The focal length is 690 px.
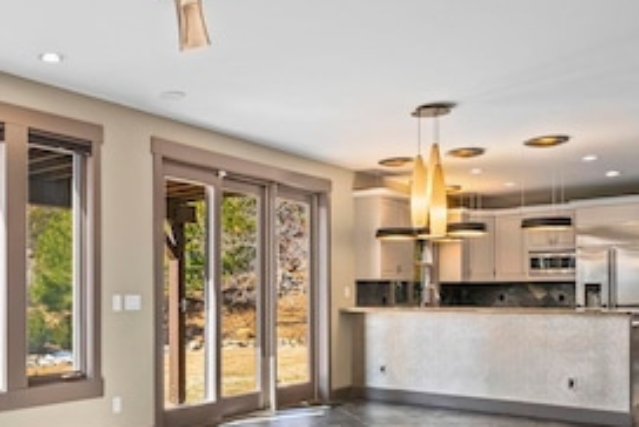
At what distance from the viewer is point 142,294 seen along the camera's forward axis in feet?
17.6

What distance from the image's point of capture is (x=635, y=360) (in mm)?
7054

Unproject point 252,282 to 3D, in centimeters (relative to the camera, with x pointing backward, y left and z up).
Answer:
(-686, 69, -69)

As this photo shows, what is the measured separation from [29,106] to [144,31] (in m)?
1.25

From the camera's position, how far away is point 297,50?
14.7 feet

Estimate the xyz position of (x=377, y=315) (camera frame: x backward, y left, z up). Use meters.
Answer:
(-8.15, -0.60, -1.19)

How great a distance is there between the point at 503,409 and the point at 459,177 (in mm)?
3249

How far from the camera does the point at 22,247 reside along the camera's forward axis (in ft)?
14.6

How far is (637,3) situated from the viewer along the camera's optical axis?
410 centimetres

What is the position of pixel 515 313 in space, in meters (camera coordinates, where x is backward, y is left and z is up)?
(-7.43, -1.88, -1.03)

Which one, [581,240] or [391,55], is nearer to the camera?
[391,55]

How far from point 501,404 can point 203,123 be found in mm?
4076

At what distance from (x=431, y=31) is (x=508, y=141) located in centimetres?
334

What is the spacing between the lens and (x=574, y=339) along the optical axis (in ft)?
23.1

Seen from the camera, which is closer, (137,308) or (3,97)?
(3,97)

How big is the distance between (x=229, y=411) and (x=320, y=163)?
9.95 feet

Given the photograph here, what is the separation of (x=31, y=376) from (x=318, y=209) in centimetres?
424

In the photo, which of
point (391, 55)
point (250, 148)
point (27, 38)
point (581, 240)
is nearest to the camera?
point (27, 38)

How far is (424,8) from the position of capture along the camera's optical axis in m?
3.95

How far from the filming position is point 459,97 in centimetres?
575

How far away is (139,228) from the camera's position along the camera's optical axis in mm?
5422

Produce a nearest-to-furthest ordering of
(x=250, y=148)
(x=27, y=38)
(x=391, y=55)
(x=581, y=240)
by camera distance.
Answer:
(x=27, y=38), (x=391, y=55), (x=250, y=148), (x=581, y=240)
